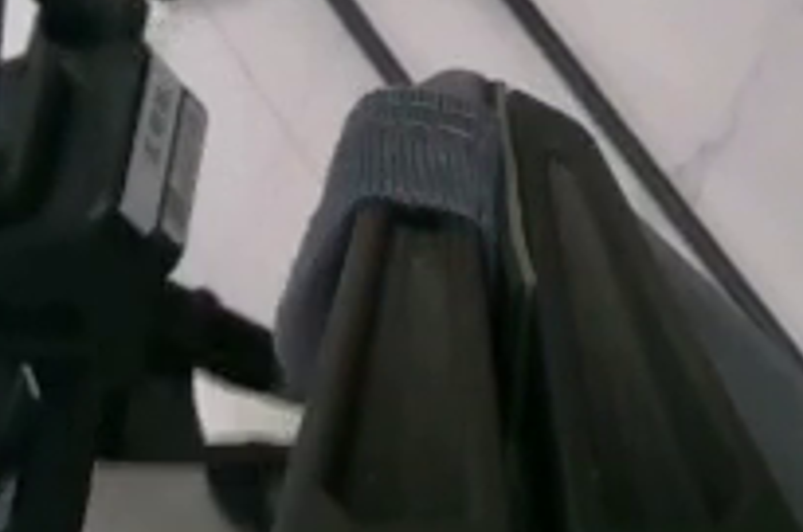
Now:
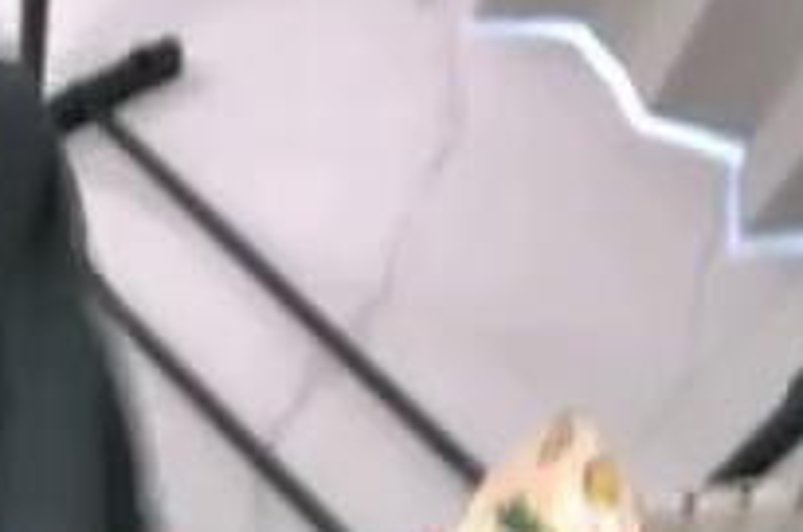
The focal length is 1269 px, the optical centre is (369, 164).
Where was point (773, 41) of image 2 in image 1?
out of view
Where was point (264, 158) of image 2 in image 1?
out of view
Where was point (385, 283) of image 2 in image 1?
[727, 129]
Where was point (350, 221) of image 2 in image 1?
[696, 50]
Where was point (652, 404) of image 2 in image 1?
out of view
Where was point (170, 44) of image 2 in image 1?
out of view
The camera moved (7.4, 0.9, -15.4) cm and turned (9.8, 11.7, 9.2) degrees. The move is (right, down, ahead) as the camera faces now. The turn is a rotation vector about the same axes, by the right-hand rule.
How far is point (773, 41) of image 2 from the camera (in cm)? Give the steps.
Match in image 1: out of view, so can't triangulate
Estimated depth ≈ 140.9 cm
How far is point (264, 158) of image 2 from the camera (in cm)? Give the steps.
Match in image 1: out of view, so can't triangulate
Estimated depth ≈ 138.6 cm
